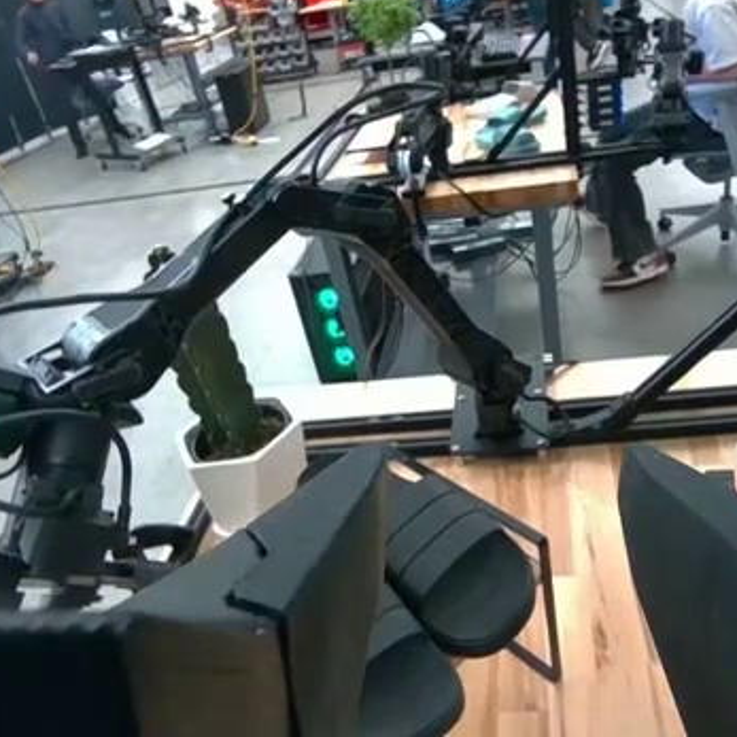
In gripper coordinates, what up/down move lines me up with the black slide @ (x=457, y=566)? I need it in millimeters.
Down 257 millimeters.
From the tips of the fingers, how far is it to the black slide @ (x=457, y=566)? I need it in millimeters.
414 millimeters.
